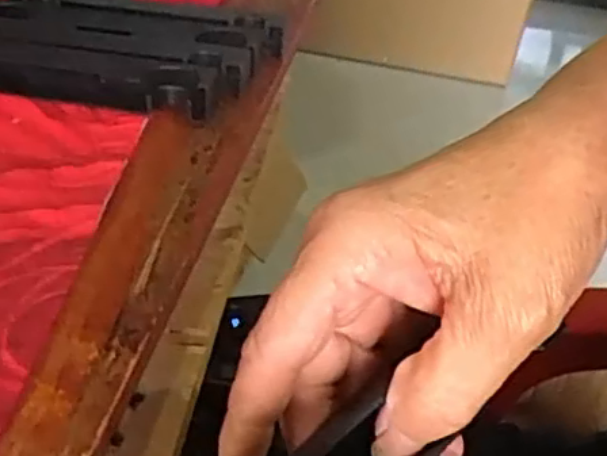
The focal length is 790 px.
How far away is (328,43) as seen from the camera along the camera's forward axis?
157.3 cm

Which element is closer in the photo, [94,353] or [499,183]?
[499,183]

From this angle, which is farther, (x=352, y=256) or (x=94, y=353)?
(x=94, y=353)

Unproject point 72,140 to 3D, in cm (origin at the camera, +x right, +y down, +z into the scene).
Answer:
(-13.2, -5.0, 45.0)

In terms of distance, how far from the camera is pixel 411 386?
21.6cm

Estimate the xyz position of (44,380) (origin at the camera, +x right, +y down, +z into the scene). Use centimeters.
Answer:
(-10.4, 6.2, 31.2)

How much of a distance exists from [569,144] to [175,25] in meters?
0.363

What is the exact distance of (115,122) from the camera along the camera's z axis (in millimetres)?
469

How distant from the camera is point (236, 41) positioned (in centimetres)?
52.5

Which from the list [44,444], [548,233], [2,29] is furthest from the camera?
[2,29]

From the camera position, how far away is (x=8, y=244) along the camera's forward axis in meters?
0.372

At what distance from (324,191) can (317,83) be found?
9.01 inches

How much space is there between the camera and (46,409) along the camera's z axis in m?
0.303

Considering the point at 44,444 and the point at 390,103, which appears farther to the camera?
the point at 390,103

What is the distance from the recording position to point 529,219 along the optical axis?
21.1 cm

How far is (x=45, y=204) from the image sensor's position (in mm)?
397

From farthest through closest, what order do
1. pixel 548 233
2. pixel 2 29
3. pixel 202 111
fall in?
pixel 2 29 → pixel 202 111 → pixel 548 233

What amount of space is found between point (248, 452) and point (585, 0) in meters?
1.957

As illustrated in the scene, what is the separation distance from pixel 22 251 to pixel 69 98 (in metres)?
0.147

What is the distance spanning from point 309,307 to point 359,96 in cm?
140.3

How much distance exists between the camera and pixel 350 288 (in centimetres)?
21.6

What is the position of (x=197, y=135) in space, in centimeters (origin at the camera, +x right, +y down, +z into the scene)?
(-6.3, -5.5, 47.1)

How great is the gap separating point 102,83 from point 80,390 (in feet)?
0.757
